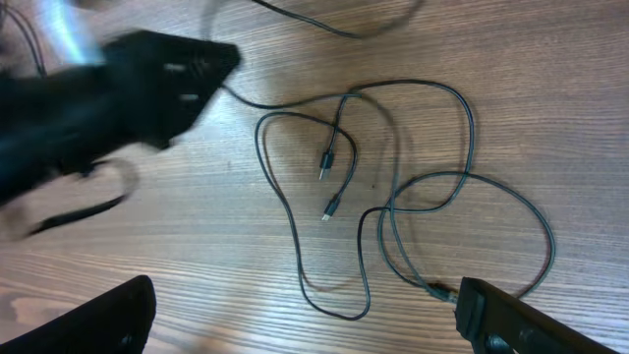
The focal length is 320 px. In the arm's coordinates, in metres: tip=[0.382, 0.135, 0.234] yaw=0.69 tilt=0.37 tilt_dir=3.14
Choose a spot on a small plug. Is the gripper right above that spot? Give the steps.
Small plug: pixel (328, 155)
Going straight down, the gripper lands at: (381, 167)
Offset right in the image ≈ -0.053 m
Offset up in the image ≈ 0.009 m
Image right, in the arm's axes = (cos(yaw), sin(yaw)) = (cos(0.69), sin(0.69)) = (0.771, 0.637)
Image up, in the arm's axes = (-sin(yaw), cos(yaw)) = (-0.637, 0.771)
Move = offset right × image right + offset up × image up = -0.053 × (0.771, 0.637) + 0.009 × (-0.637, 0.771) = (-0.047, -0.027) m
New position = tip + move = (0.382, 0.135) + (-0.047, -0.027) = (0.335, 0.108) m
Distance to move = √((-0.047)² + (-0.027)²) = 0.054 m
Lined up (within 0.02 m)? 0.054 ≥ 0.02, so no
